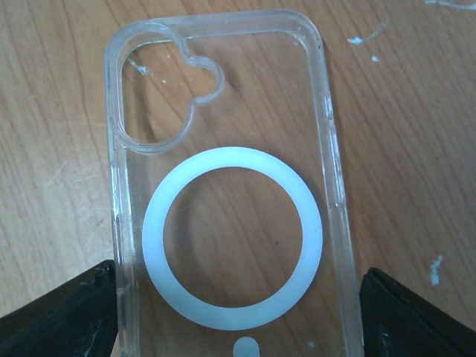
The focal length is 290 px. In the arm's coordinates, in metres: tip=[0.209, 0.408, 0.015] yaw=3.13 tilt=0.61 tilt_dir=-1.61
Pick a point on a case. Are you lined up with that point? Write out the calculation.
Case: pixel (233, 234)
Spot straight below the gripper: (242, 272)
Gap right in the image ≈ -0.003 m
Gap up in the image ≈ 0.013 m
Image right, in the arm's axes = (cos(yaw), sin(yaw)) = (cos(3.13), sin(3.13)) = (-1.000, 0.012)
Image up, in the arm's axes = (-sin(yaw), cos(yaw)) = (-0.012, -1.000)
Move = gap right · image right + gap up · image up = -0.003 · (-1.000, 0.012) + 0.013 · (-0.012, -1.000) = (0.003, -0.013) m
Target = tip + move = (0.209, 0.408) + (0.003, -0.013) = (0.212, 0.395) m
Length of the move = √(0.003² + (-0.013)²) = 0.013 m
Lined up (within 0.02 m)? 0.013 < 0.02, so yes
